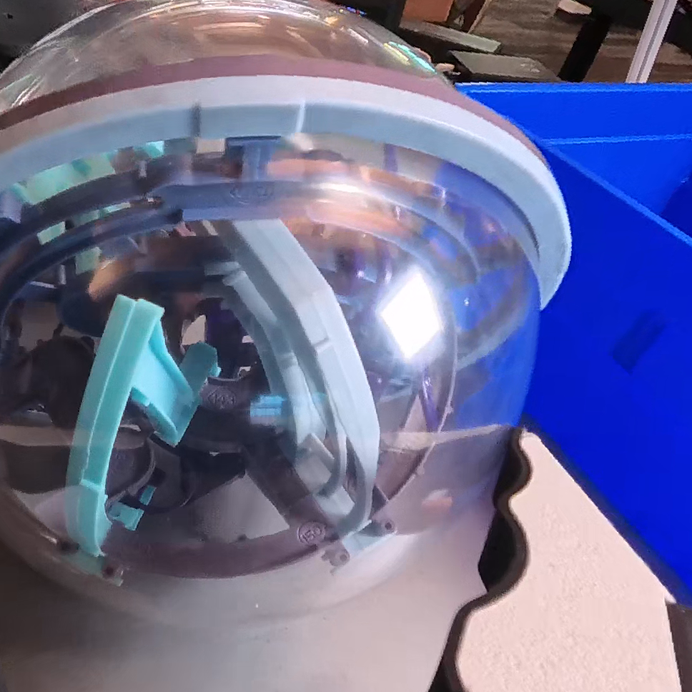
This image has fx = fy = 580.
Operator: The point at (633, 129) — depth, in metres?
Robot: That's 0.393 m.
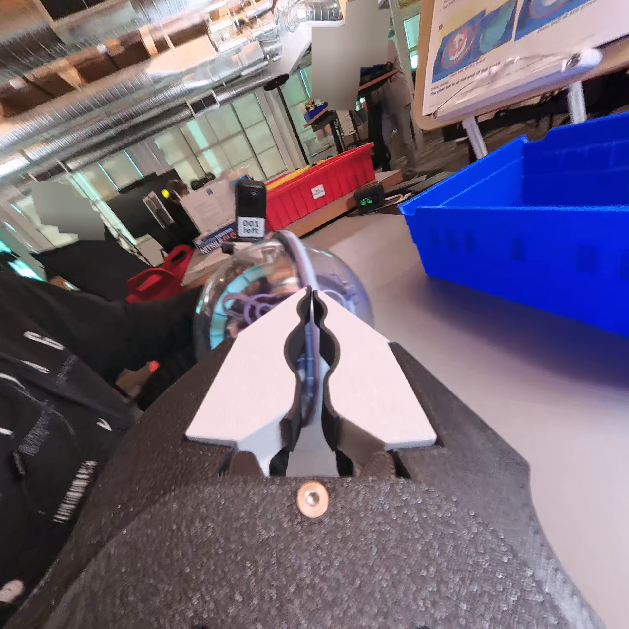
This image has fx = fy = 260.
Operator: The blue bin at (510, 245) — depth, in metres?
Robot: That's 0.228 m.
